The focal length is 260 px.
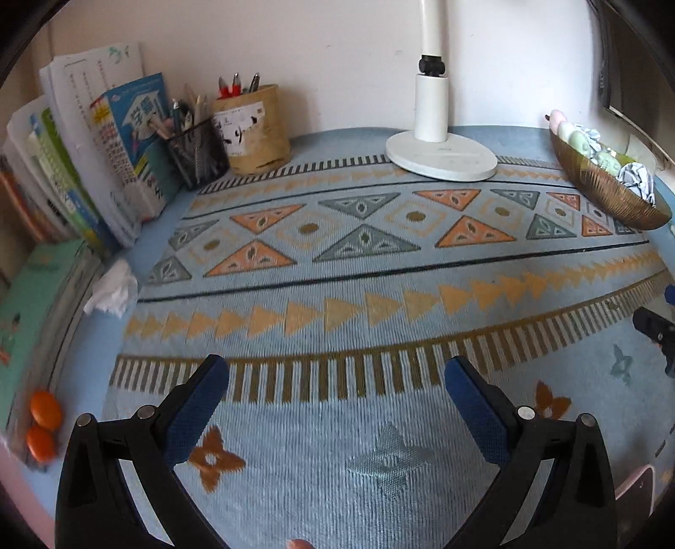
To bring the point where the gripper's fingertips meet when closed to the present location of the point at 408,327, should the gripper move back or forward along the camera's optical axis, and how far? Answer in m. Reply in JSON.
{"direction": "forward", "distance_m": 0.026}

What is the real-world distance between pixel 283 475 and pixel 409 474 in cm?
6.5

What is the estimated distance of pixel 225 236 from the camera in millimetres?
244

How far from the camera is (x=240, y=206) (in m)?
0.28

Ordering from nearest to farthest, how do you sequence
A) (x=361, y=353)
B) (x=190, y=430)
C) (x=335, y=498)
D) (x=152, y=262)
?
(x=190, y=430) < (x=335, y=498) < (x=361, y=353) < (x=152, y=262)

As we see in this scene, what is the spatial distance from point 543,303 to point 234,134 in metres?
0.38

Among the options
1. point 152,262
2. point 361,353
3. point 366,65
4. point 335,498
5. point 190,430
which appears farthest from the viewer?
point 366,65

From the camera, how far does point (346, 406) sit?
5.10 inches

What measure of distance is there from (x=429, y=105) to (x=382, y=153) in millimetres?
100

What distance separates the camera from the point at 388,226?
221 mm

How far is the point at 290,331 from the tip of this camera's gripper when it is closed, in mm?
44

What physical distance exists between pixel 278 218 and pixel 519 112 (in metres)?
0.48

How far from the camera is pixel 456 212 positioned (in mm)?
226

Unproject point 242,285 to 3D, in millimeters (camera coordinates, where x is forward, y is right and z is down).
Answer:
(197, -71, 3)

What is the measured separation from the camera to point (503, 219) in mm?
213

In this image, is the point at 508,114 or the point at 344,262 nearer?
the point at 344,262

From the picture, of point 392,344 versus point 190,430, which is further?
point 392,344

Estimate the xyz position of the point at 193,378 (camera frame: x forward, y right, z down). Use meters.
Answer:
(0.082, -0.052, 0.036)

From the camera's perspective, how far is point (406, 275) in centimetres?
18.3

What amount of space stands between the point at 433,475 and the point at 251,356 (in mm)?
129

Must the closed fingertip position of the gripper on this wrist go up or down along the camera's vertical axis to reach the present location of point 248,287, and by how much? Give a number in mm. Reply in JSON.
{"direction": "up", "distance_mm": 30}

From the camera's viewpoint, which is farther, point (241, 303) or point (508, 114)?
point (508, 114)

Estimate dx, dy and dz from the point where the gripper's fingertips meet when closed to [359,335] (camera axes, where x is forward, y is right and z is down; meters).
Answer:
(0.026, 0.017, -0.001)

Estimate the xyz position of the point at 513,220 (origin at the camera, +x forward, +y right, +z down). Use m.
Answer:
(0.211, 0.185, -0.063)

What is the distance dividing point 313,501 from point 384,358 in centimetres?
9.2

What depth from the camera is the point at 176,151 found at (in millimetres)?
303

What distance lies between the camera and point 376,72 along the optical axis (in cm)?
29.4
